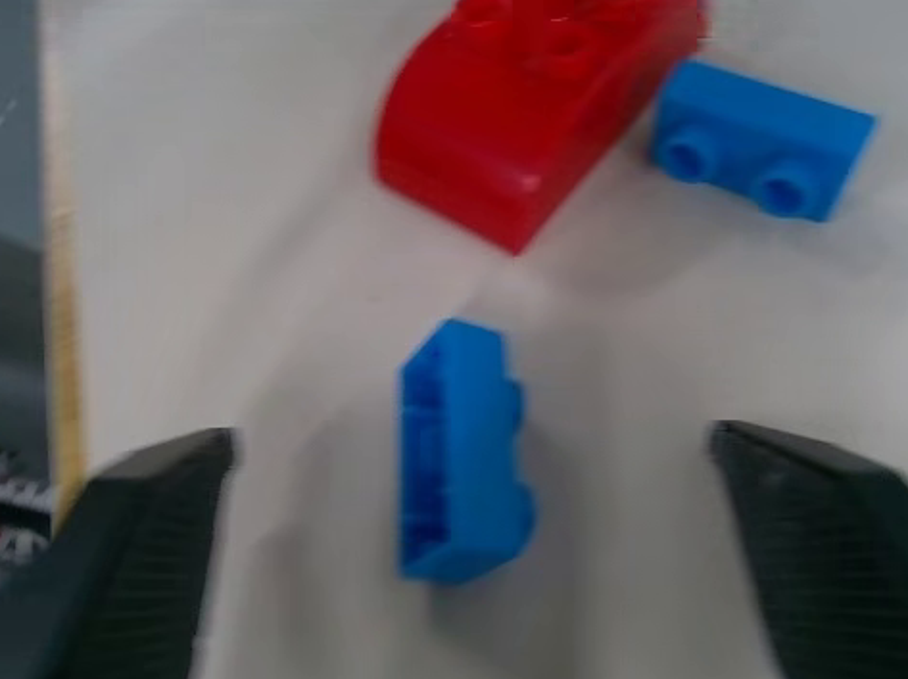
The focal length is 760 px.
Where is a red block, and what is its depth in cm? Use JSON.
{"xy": [548, 58], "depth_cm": 11.6}
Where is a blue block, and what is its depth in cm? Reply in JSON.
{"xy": [772, 144], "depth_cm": 11.2}
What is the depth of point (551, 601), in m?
0.100
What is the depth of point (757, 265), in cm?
12.0
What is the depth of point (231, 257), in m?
0.133
